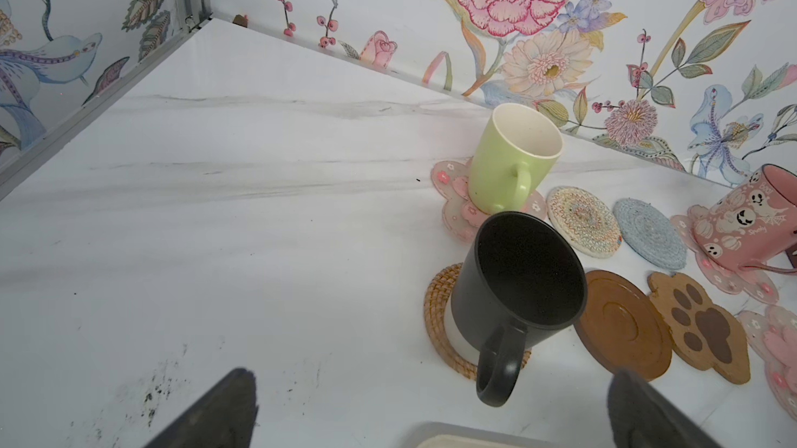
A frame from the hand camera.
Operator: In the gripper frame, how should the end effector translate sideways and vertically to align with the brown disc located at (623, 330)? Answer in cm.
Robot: Move the gripper 20.2 cm right and 21.0 cm down.
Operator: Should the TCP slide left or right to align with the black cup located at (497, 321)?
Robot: Right.
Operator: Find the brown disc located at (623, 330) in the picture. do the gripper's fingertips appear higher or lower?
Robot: The gripper's fingertips are lower in the picture.
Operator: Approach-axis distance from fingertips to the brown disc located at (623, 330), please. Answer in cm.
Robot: That'd be 21.0 cm.
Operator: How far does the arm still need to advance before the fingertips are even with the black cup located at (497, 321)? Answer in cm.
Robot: 11.9 cm from the fingertips.
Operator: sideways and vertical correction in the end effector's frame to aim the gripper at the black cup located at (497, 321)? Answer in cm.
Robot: In the end effector's frame, pointing the fingers straight at the black cup located at (497, 321) calls for a shift of 4.6 cm right and 10.0 cm down.
